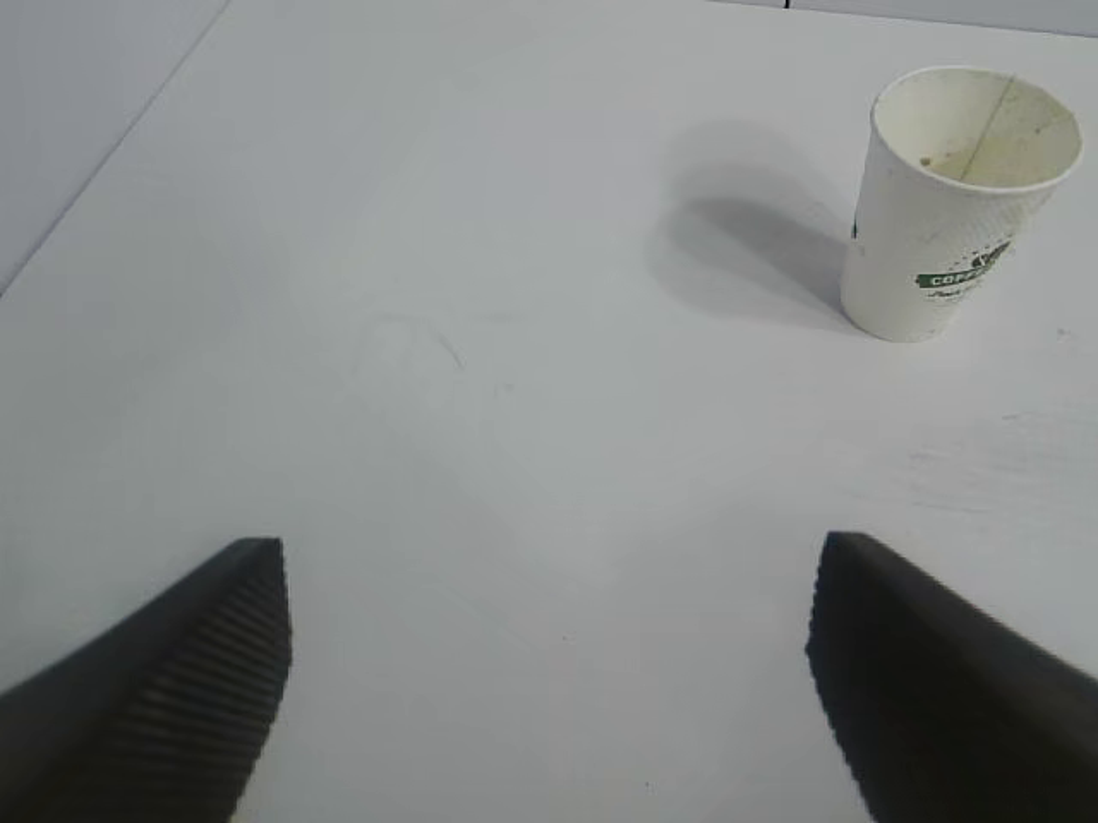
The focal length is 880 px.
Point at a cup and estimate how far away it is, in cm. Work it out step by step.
Location: (953, 206)
Edge pixels: (869, 141), (1006, 253)
Size in the image = √((1006 − 869)² + (253 − 141)²) = 177 px
True size ≈ 8.2 cm
Depth = focal length × true size / size in the image = 880 × 8.2 / 177 = 40.8 cm
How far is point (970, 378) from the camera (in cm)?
45.9
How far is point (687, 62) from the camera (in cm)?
63.1
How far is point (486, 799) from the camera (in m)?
0.339
